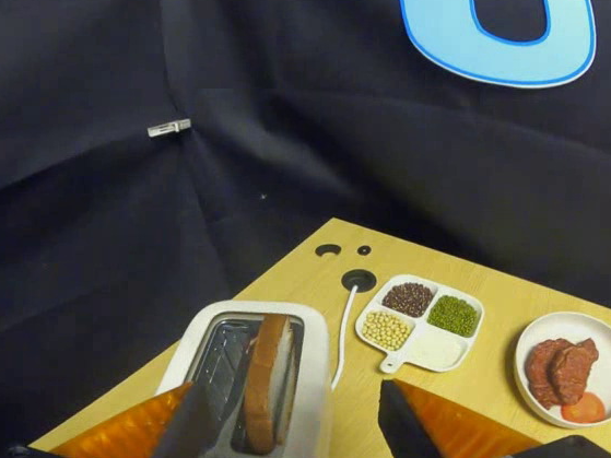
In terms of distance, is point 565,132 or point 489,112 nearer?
point 565,132

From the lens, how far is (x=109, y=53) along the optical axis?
607 millimetres

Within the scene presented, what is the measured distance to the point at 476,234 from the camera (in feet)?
1.98

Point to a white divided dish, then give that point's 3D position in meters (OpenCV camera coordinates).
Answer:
(422, 325), at (0.158, 0.146, 0.447)

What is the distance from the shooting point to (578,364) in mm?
326

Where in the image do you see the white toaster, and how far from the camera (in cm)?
[253,412], 17.7 cm

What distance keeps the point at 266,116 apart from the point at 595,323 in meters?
0.77

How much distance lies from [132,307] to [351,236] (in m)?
0.58

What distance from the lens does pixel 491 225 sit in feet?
1.88

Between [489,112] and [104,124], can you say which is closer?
[489,112]

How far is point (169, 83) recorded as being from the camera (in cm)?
75.3

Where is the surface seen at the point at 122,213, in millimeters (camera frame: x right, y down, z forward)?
(-423, -47, 759)

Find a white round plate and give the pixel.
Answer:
(608,379)

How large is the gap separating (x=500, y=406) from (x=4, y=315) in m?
0.92

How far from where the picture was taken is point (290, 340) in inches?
10.21

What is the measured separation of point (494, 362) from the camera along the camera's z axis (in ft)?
1.28

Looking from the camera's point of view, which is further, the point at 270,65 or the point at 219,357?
the point at 270,65

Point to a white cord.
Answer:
(341,336)

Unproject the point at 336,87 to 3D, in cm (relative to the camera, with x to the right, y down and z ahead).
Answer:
(5.7, -29.8, 61.3)

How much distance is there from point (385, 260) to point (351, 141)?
0.27 meters

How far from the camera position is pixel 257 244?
3.141ft
